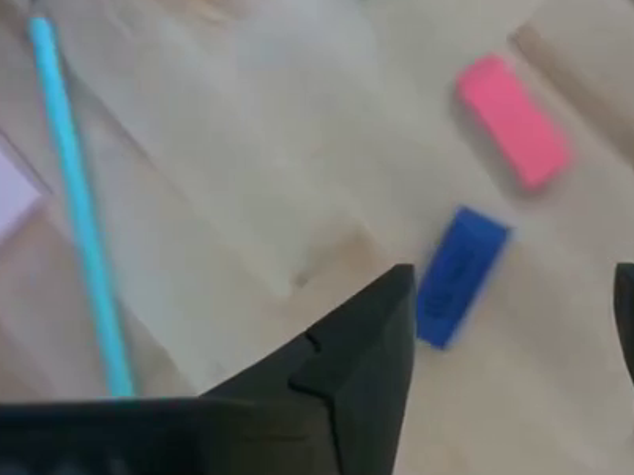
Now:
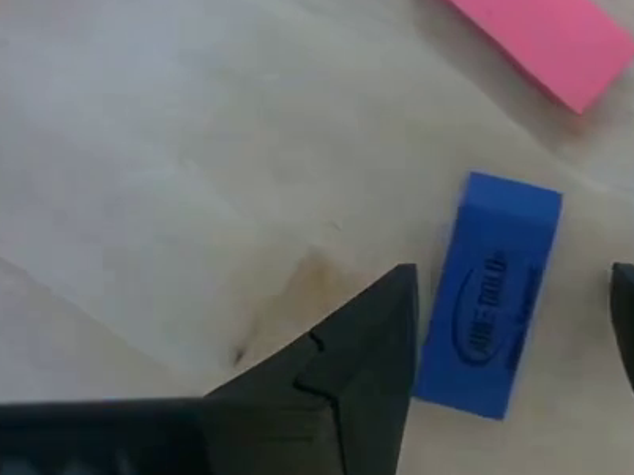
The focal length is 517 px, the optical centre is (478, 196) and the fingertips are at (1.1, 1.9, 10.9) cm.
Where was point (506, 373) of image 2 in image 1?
[454, 324]
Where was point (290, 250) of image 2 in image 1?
[345, 222]
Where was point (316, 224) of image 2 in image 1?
[364, 211]
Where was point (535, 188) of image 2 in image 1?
[496, 221]
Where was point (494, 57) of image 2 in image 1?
[491, 142]
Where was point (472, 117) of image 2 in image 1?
[466, 172]
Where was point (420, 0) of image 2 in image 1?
[457, 101]
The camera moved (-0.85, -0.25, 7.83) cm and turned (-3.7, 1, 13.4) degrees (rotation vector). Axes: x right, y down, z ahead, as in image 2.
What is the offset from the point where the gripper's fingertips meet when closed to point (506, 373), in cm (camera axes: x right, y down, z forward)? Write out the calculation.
Match in image 1: (454, 324)
Lens distortion: small
With the camera's turn undone = (454, 324) rotated by (3.7, -1, -13.4) degrees = (471, 292)
Parallax in y = 292 - 373 = -81 px
Pixels from centre = 292 - 196 = 96 px
Depth = (focal length * move down - pixels from centre * move ahead) / parallax = (517 * (-0.25) - 96 * 7.83) / (-81) = (-129.25 - 751.68) / (-81) = -880.93 / (-81) = 10.9 cm
Right of the camera = (x - centre x) * depth / focal length = (506 - 478) * 10.9 / 517 = 0.6 cm
Down from the camera = (y - centre y) * depth / focal length = (373 - 196) * 10.9 / 517 = 3.7 cm
From the fingertips = (right, down, depth) - fingertips = (0.6, 3.7, 10.9) - (1.1, 1.9, 10.9) = (-0.5, 1.8, 0.0) cm
Between the fingers? maybe
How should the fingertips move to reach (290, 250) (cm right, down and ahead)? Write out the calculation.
Match in image 1: (345, 222)
Lens distortion: small
With the camera's turn undone = (345, 222) rotated by (3.7, -1, -13.4) degrees = (342, 220)
Parallax in x = 342 - 290 = 52 px
Pixels from centre = 342 - 478 = -136 px
Depth = (focal length * move right - pixels from centre * move ahead) / parallax = (517 * (-0.85) - (-136) * 7.83) / 52 = (-439.45 - (-1064.88)) / 52 = 625.43 / 52 = 12.0 cm
Right of the camera = (x - centre x) * depth / focal length = (290 - 478) * 12.0 / 517 = -4.4 cm
Down from the camera = (y - centre y) * depth / focal length = (250 - 196) * 12.0 / 517 = 1.3 cm
From the fingertips = (right, down, depth) - fingertips = (-4.4, 1.3, 12.0) - (1.1, 1.9, 10.9) = (-5.5, -0.6, 1.1) cm
Between the fingers? no
